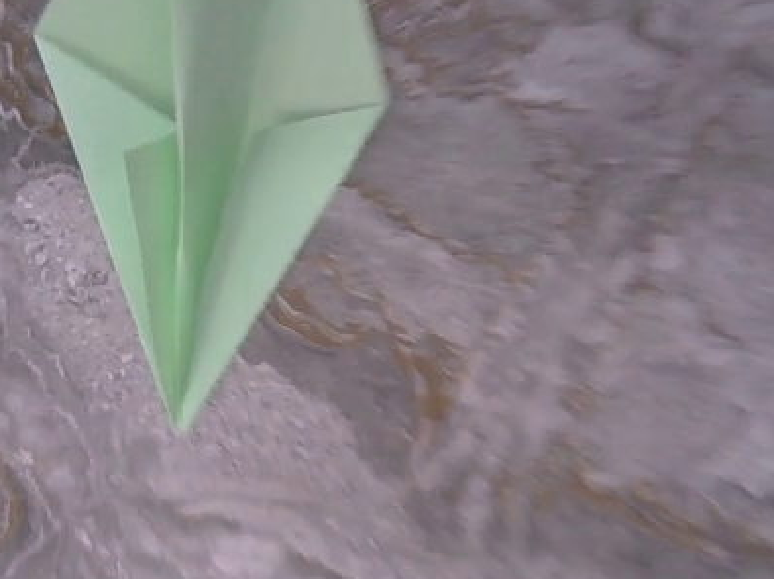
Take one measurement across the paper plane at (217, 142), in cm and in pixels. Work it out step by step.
Physical span ≈ 11.0 cm
Edge pixels: (88, 188), (386, 82)
Span in the image = √((386 - 88)² + (188 - 82)²) = 316 px
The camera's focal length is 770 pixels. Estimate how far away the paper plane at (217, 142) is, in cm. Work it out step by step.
Distance = focal length × physical span / span in the image = 770 × 11.0 / 316 = 26.8 cm
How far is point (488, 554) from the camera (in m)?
0.263
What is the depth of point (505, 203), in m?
0.266
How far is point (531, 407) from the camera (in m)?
0.264
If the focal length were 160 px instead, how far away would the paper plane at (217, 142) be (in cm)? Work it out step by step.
Distance = focal length × physical span / span in the image = 160 × 11.0 / 316 = 5.6 cm
